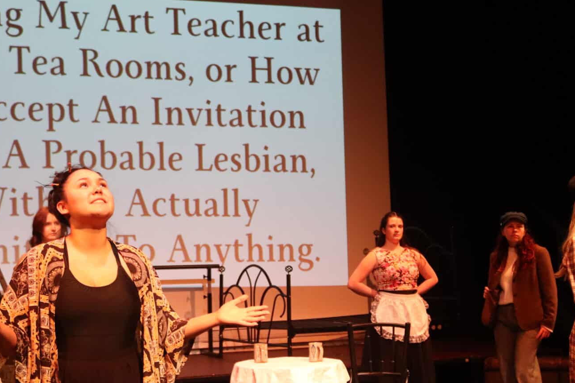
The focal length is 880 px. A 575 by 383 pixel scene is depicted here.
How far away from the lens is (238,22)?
820 centimetres

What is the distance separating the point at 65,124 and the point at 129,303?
5425mm

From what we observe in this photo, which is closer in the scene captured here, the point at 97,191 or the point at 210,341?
the point at 97,191

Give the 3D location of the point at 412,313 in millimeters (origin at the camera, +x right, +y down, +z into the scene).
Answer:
(778, 762, 5495)

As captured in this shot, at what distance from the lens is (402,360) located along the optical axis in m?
5.19

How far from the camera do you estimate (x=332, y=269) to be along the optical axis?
26.9 ft

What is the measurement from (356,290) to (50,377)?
3.46 metres

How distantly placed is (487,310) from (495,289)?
147 mm

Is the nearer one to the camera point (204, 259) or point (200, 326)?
point (200, 326)

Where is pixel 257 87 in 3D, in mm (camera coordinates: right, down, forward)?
(-279, -952, 8092)

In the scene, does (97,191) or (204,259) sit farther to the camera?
(204,259)

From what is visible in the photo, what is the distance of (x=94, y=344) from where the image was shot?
2349 mm

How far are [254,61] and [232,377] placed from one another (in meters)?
4.27

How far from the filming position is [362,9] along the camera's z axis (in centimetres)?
871

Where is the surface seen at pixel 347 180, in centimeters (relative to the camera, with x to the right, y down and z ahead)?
(57, -11, 848)

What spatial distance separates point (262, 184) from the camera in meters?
7.97

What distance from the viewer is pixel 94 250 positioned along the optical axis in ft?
8.05

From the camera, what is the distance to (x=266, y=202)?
26.1ft

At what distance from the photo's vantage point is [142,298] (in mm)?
2478

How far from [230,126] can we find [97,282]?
223 inches

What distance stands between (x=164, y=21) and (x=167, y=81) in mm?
564
